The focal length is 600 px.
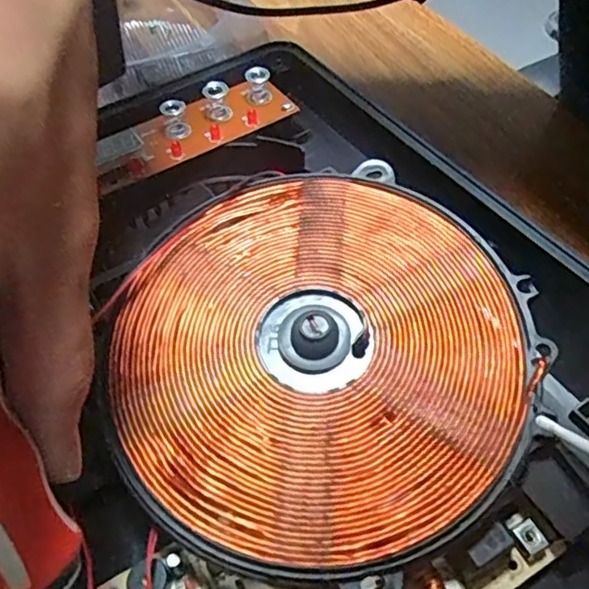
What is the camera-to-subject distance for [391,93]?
0.407 m

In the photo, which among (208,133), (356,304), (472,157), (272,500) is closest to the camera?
(272,500)

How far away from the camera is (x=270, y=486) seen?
0.653ft

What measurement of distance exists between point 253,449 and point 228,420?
0.013 meters

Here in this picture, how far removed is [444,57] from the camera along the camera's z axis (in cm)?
43.0

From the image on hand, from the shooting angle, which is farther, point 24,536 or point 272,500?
point 272,500

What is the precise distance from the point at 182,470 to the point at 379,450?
66 millimetres

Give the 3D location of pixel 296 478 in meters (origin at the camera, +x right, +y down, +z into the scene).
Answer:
(0.001, 0.061, 0.200)

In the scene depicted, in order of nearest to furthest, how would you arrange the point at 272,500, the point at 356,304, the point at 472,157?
the point at 272,500
the point at 356,304
the point at 472,157

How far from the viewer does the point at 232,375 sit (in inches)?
8.53

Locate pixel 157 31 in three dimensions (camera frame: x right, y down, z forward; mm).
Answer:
(-107, -206, 455)

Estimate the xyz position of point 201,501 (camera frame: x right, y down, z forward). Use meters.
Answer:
(-0.030, 0.067, 0.196)

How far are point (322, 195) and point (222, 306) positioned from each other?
0.218 ft

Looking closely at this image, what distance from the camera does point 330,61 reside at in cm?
43.3

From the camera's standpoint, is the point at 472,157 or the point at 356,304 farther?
the point at 472,157

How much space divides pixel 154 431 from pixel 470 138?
28.1 centimetres

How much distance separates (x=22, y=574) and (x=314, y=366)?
0.373 feet

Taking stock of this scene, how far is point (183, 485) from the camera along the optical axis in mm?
198

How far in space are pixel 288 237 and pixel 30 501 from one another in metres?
0.144

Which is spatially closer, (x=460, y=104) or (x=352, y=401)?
(x=352, y=401)

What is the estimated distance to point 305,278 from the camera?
0.773 ft

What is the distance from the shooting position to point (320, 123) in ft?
1.106

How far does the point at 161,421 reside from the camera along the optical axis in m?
0.208
